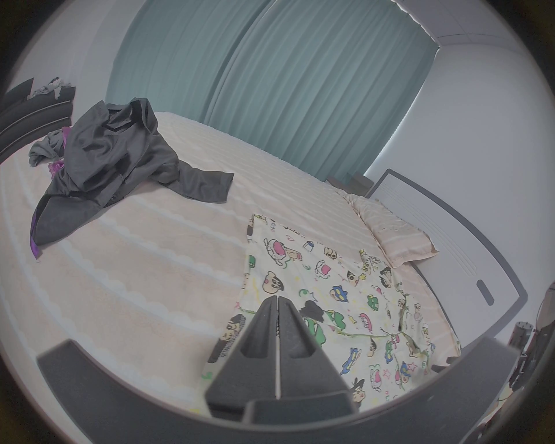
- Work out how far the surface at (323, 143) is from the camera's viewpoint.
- 1370 mm
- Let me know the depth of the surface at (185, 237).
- 220 mm
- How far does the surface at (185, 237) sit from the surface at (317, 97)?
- 1559 mm
